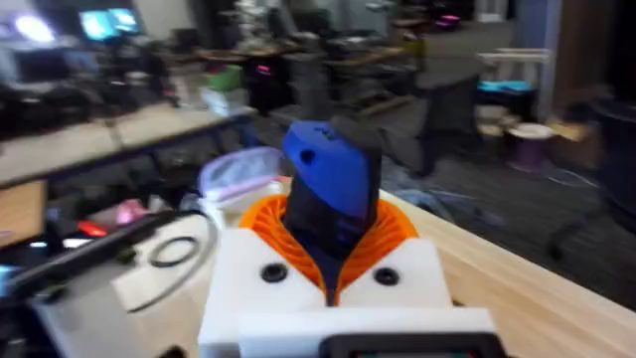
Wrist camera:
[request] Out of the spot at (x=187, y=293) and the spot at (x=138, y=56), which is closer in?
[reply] The spot at (x=187, y=293).
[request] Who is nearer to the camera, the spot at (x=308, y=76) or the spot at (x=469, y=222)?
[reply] The spot at (x=469, y=222).
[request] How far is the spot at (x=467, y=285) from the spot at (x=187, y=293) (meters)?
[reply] 0.51 metres.
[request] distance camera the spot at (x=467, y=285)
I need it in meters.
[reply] 0.64 metres.
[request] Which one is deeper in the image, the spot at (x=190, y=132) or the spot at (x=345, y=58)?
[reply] The spot at (x=345, y=58).
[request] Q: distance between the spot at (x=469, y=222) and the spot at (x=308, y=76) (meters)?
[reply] 2.66 metres.
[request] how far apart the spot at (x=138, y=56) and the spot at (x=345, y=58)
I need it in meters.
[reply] 2.31 metres.
